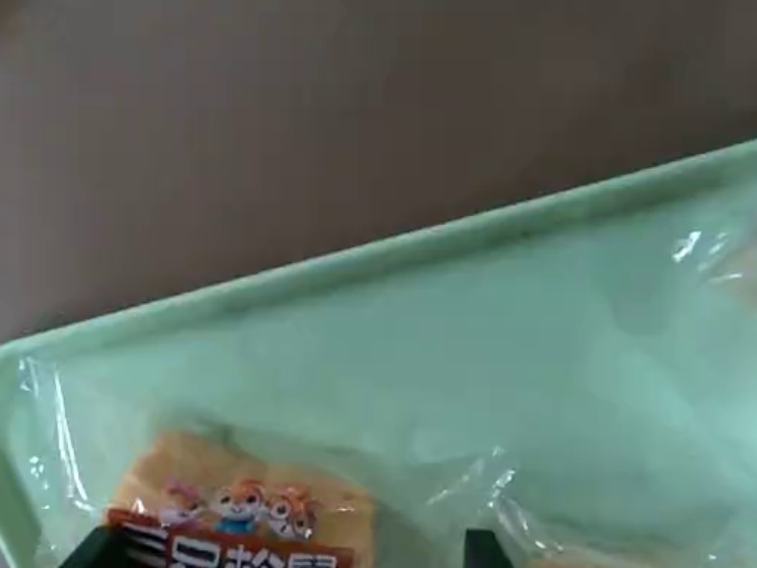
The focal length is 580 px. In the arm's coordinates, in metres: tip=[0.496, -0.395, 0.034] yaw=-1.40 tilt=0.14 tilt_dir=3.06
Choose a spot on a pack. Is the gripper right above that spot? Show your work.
Pack: pixel (241, 558)
Spot straight below the gripper: (298, 537)
Gap right in the image ~ -0.013 m
Gap up in the image ~ 0.003 m
Image right, in the arm's axes = (cos(yaw), sin(yaw)) = (cos(-1.40), sin(-1.40)) = (0.170, -0.985)
Image up, in the arm's axes = (-sin(yaw), cos(yaw)) = (0.985, 0.170)
Move = gap right * image right + gap up * image up = -0.013 * (0.170, -0.985) + 0.003 * (0.985, 0.170) = (0.001, 0.013) m
Target = tip + move = (0.496, -0.395) + (0.001, 0.013) = (0.497, -0.382) m
Distance to move = sqrt(0.001**2 + 0.013**2) = 0.013 m
Lined up (within 0.02 m)? 0.013 < 0.02, so yes
